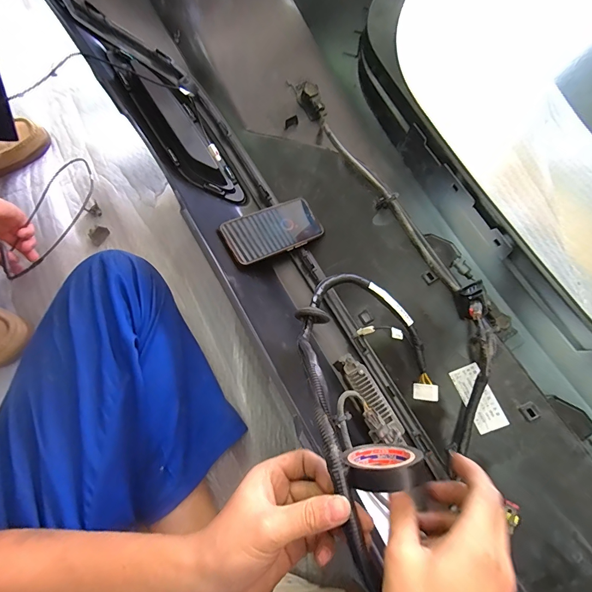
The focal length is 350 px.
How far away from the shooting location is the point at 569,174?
647 mm

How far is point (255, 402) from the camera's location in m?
0.509

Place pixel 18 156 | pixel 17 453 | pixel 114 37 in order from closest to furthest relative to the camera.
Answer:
pixel 17 453 < pixel 114 37 < pixel 18 156

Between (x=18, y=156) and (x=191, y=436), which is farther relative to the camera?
(x=18, y=156)

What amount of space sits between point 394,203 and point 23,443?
55.8 centimetres

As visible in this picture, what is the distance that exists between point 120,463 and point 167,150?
0.456 m

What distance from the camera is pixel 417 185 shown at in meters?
0.619

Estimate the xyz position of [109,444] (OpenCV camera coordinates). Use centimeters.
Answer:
(-20.4, 16.2, 38.6)

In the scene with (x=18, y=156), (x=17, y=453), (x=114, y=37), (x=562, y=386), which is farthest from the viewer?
(x=18, y=156)

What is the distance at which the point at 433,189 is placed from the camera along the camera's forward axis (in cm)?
59.2

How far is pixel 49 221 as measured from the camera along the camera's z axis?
1.925ft

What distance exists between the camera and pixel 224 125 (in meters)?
0.614

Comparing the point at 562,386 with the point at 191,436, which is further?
the point at 562,386

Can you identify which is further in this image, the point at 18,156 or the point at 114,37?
the point at 18,156

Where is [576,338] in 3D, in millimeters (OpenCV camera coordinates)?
(386, 58, 483)

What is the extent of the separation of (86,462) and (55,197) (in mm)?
507

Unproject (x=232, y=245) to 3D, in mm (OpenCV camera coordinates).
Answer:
(-92, -74, 512)

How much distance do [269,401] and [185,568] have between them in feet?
0.881

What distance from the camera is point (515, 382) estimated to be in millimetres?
488

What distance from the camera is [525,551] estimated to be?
0.452 m

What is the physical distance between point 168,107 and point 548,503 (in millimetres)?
786

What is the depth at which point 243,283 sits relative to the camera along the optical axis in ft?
1.652

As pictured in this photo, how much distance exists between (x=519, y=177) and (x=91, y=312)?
70.4cm
